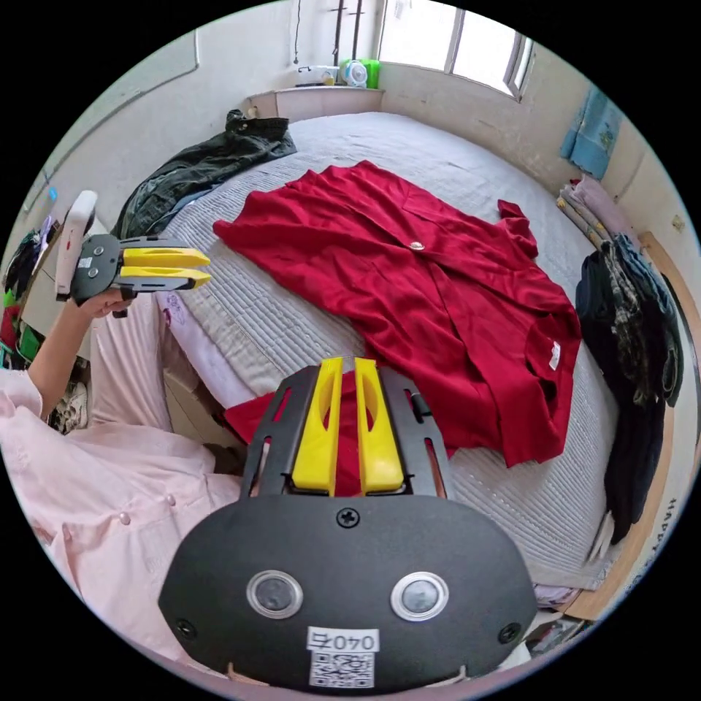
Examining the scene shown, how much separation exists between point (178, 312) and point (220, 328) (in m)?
0.11

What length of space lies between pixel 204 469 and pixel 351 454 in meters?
0.26

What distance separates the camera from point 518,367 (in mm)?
214

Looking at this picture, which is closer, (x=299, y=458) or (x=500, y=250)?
(x=299, y=458)

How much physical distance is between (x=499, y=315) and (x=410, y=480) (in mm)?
336

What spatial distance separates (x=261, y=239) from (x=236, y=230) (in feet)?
0.19

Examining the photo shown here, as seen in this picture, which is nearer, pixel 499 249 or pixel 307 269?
pixel 307 269

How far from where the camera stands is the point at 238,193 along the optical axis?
360 millimetres

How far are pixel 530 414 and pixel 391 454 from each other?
239mm

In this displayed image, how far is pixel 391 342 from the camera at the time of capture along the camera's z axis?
0.771 feet

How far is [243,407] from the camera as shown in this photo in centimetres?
22.5

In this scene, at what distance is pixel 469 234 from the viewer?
345 mm

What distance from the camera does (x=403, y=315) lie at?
0.26 metres

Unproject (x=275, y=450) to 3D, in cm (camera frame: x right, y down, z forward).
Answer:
(-2.7, 3.2, 6.5)

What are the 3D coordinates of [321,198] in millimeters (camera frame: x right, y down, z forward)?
(-57, -302, 320)

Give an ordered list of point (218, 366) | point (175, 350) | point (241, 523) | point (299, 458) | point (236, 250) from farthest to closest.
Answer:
point (175, 350)
point (236, 250)
point (218, 366)
point (299, 458)
point (241, 523)

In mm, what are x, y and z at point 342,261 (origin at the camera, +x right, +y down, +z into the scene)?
(-14, -137, 273)

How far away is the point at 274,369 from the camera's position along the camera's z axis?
240mm

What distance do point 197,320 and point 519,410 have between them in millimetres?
453

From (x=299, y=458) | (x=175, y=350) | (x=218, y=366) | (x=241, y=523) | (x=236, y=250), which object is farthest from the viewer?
(x=175, y=350)

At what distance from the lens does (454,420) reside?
0.20 metres

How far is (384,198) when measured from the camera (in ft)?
1.15

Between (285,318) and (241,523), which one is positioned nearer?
(241,523)
